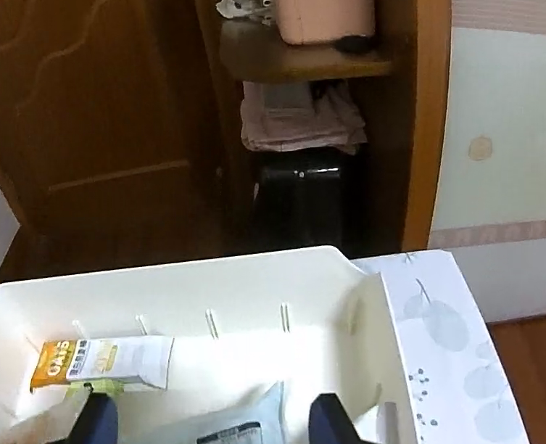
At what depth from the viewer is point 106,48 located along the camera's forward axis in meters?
1.168

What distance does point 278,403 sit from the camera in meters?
0.253

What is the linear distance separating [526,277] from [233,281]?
939mm

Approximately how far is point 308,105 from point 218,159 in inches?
19.14

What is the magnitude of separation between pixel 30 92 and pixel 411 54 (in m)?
1.146

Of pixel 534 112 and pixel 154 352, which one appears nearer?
pixel 154 352

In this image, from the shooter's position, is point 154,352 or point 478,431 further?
point 154,352

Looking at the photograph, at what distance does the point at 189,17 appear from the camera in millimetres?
1142

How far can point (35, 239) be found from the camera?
1.535 m

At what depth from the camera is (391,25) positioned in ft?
2.205

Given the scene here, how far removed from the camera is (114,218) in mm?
1557

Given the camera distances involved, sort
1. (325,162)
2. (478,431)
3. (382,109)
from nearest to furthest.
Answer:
(478,431) < (382,109) < (325,162)

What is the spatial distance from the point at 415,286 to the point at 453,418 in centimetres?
13.0

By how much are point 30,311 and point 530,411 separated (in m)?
1.091

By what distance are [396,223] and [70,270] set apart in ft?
3.558

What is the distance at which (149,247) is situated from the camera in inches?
56.65

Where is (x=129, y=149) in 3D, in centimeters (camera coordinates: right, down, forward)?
(-46.4, -24.9, 139.7)

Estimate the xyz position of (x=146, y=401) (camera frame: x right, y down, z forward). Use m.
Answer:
(-0.098, 0.140, 0.316)

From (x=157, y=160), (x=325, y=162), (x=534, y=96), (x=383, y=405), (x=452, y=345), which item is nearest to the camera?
(x=383, y=405)

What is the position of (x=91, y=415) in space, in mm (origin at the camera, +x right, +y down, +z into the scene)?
(-45, 48, 97)

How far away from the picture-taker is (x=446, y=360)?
12.68 inches

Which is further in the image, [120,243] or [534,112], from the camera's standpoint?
[120,243]

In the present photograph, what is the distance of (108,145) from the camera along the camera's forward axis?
4.522 ft
